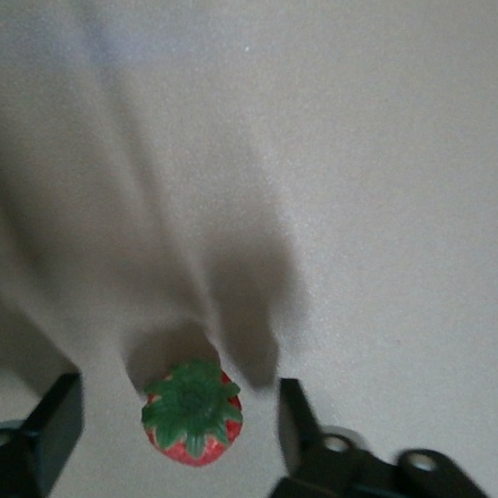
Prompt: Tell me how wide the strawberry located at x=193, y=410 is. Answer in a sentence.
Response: I'd say 3.0 cm.

